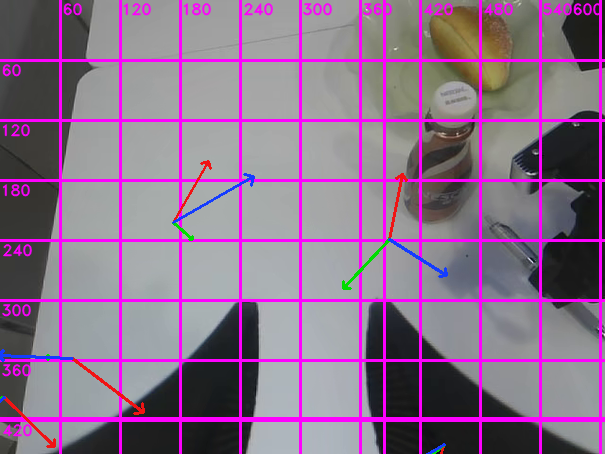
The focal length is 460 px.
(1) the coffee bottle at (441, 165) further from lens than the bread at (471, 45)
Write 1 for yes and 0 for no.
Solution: 0
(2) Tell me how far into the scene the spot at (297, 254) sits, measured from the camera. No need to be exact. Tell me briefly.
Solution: 48 cm from the camera.
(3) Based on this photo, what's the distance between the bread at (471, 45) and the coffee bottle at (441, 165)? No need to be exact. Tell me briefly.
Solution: approx 19 cm
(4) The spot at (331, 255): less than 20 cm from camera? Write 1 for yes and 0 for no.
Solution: 0
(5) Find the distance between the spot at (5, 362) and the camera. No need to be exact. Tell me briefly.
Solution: I'd estimate 96 cm.
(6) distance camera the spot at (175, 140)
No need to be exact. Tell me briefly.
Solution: That's 56 cm.
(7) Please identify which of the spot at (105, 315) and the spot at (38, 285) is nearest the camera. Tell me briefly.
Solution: The spot at (105, 315) is closest.
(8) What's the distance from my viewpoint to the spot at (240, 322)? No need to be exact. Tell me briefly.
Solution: I'd estimate 10 cm.
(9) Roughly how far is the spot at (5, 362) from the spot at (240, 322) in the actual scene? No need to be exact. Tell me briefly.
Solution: roughly 108 cm
